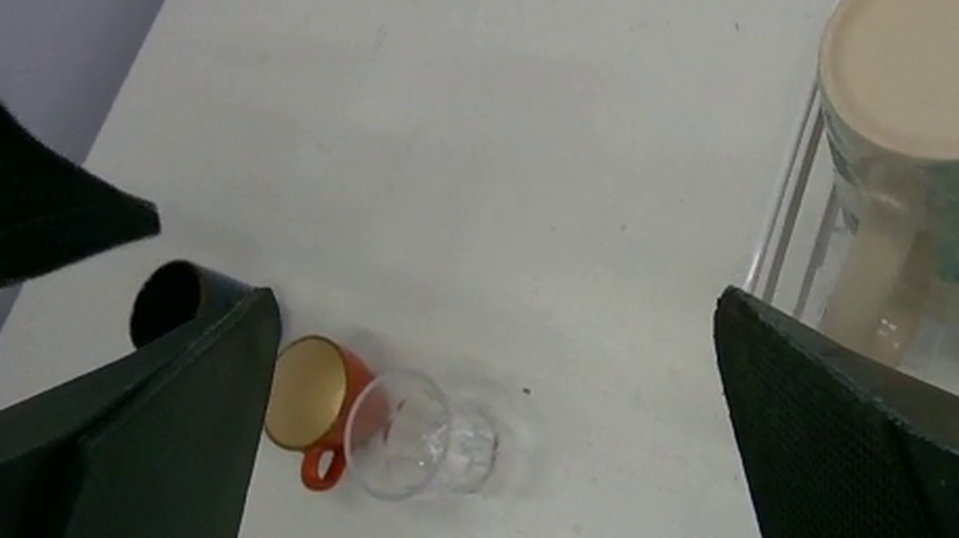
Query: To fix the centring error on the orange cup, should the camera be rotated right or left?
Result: Left
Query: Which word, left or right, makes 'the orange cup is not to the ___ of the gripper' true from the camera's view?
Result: Right
